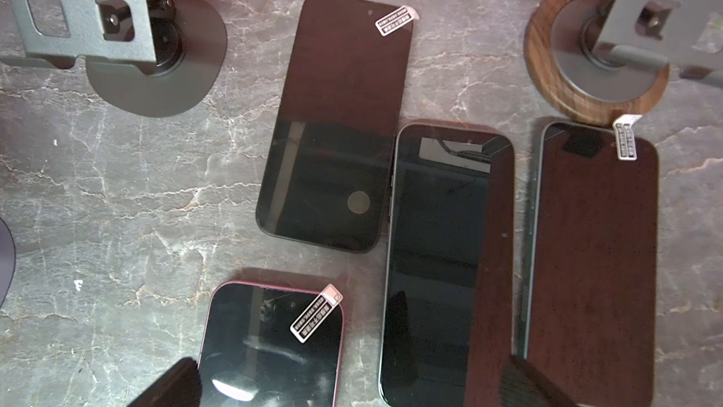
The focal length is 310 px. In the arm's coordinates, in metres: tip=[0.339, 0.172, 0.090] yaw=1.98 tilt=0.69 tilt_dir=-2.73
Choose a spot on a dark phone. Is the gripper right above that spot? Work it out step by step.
Dark phone: pixel (448, 277)
Going straight down, the gripper lands at: (342, 335)
Gap right in the picture ~ 0.059 m
Gap up in the picture ~ 0.027 m
Picture right, in the arm's axes = (cos(yaw), sin(yaw)) = (cos(1.98), sin(1.98)) = (-0.398, 0.917)
Picture up, in the arm's axes = (-sin(yaw), cos(yaw)) = (-0.917, -0.398)
Move = gap right * picture right + gap up * picture up = 0.059 * (-0.398, 0.917) + 0.027 * (-0.917, -0.398) = (-0.048, 0.043) m
Target = tip + move = (0.339, 0.172) + (-0.048, 0.043) = (0.291, 0.215) m
Length of the move = sqrt((-0.048)**2 + 0.043**2) = 0.064 m
Lined up (within 0.02 m)? 0.064 >= 0.02, so no
